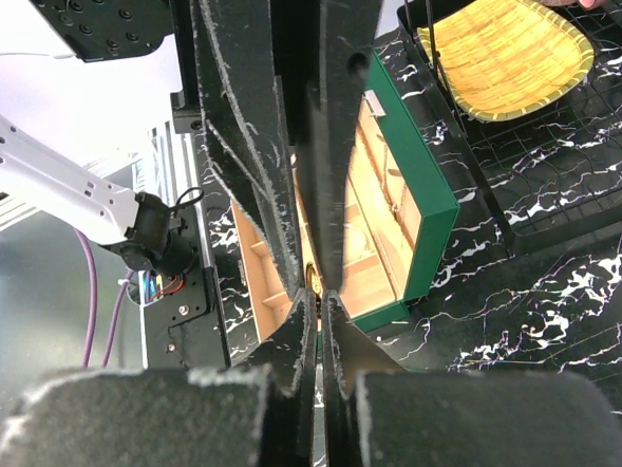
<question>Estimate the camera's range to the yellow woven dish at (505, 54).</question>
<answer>~553mm</answer>
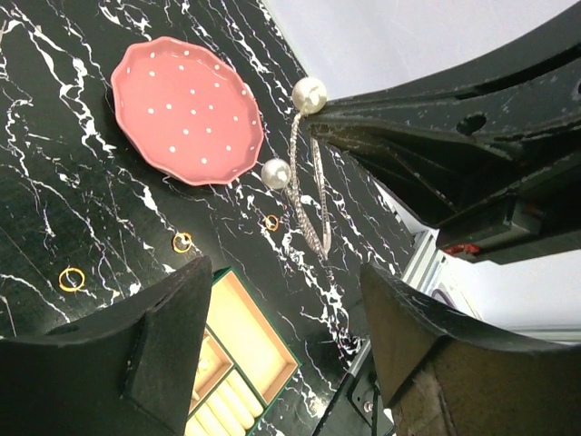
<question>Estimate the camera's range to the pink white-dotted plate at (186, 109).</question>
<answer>~446mm</answer>
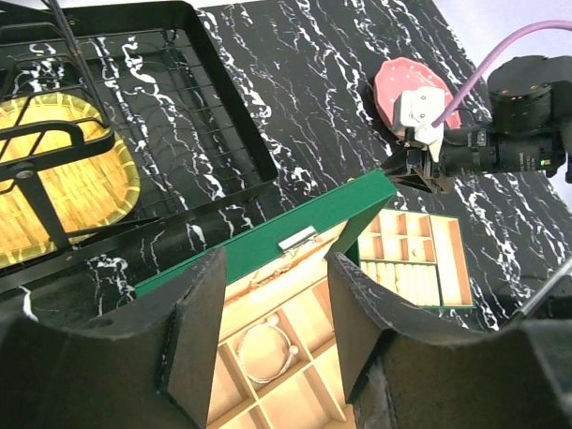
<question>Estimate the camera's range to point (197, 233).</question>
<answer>~472mm</answer>
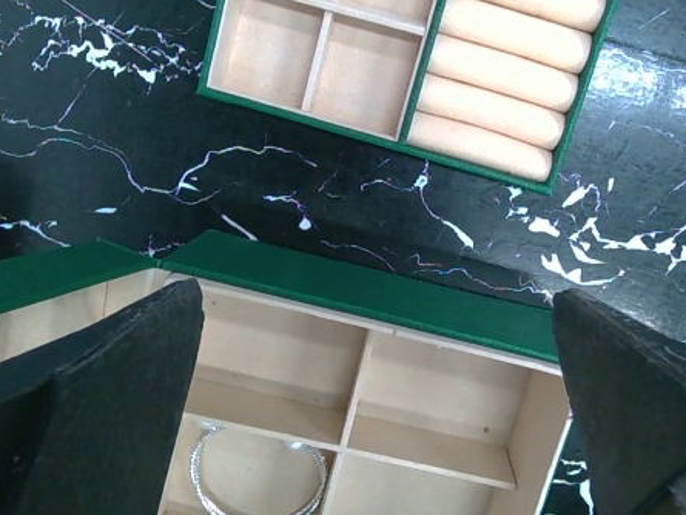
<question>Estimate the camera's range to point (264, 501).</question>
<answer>~317mm</answer>
